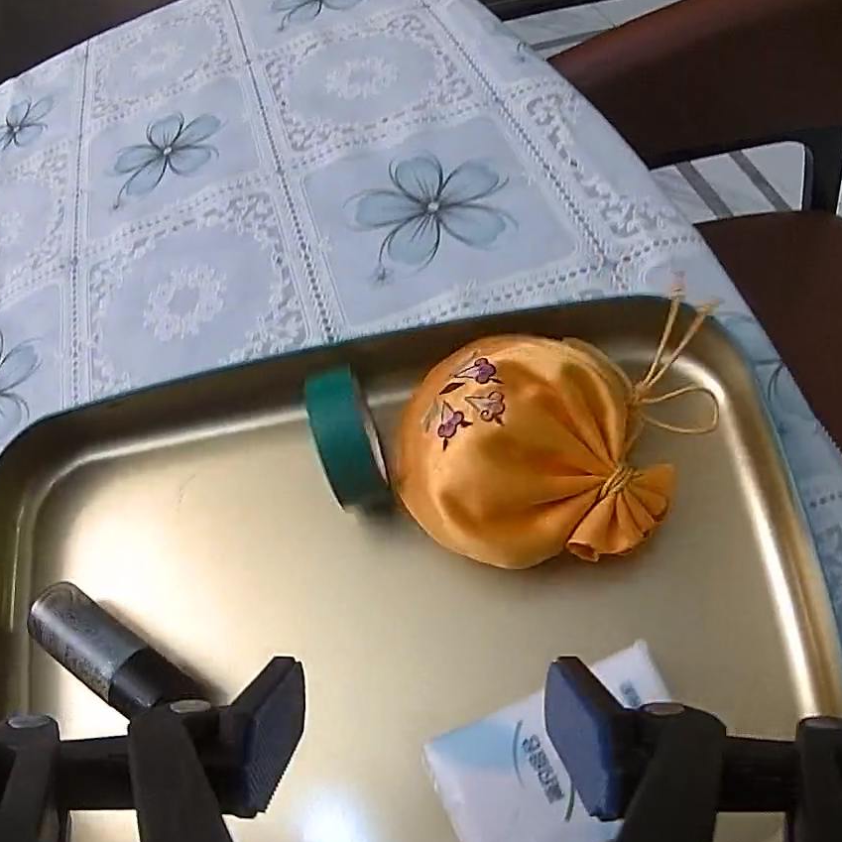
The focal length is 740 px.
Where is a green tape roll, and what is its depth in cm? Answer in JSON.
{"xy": [347, 441], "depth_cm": 24.3}
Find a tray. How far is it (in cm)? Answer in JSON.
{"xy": [180, 490], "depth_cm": 29.7}
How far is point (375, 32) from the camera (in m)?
0.423
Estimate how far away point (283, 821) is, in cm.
24.0
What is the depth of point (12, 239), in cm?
40.0
